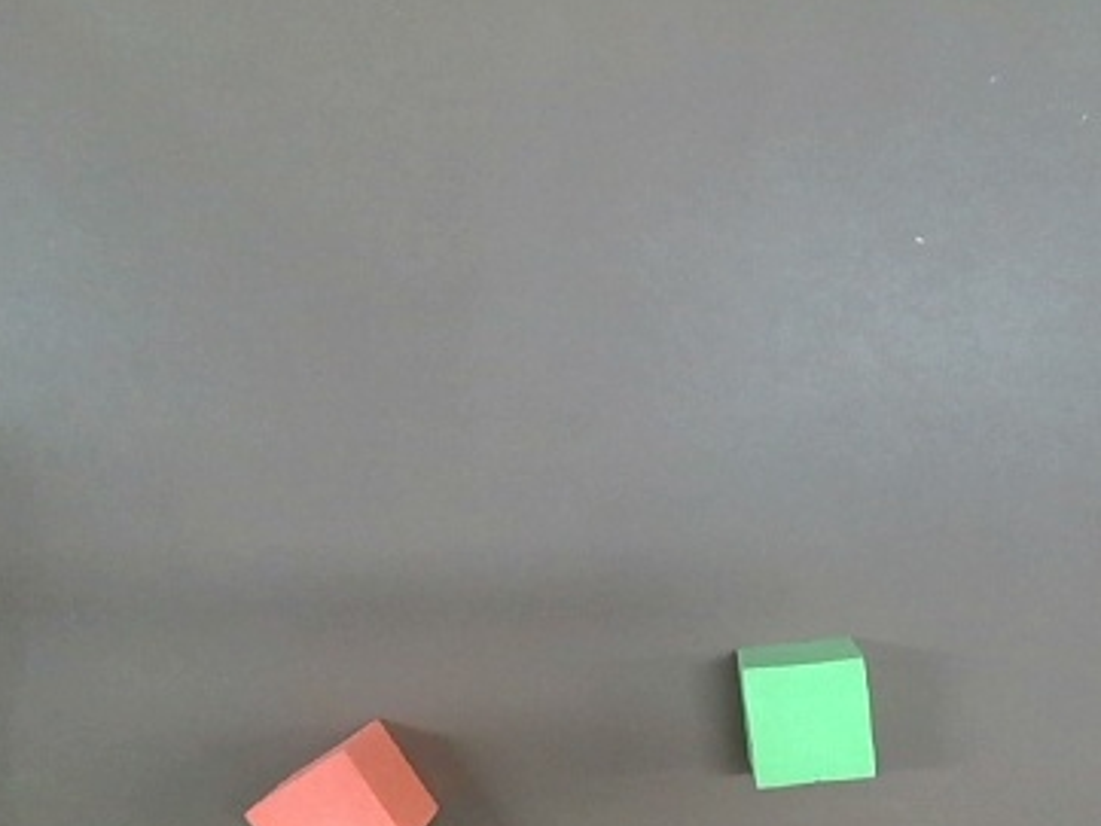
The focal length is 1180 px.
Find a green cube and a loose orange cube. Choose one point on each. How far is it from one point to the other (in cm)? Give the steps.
Green cube: pixel (806, 714), depth ≈ 56.5 cm
Loose orange cube: pixel (340, 812), depth ≈ 57.9 cm
Offset across the image ≈ 23.4 cm
Depth offset = 57.9 − 56.5 = 1.4 cm
Distance = √(offset across the image² + depth offset²) = √(23.4² + 1.4²) = 23.4 cm
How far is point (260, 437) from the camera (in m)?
0.612
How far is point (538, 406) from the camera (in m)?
0.609
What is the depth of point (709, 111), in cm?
59.1
